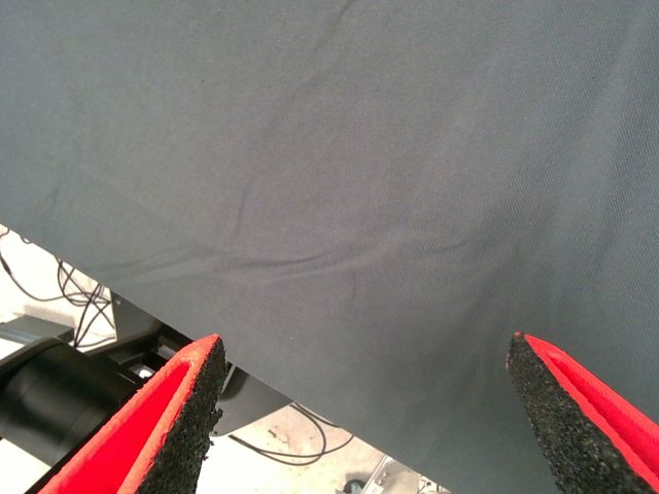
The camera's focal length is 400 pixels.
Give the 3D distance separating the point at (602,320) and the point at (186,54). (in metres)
0.261 metres

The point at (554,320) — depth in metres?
0.207 metres

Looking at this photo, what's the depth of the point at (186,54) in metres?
0.213 metres

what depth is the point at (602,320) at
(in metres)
0.202 metres

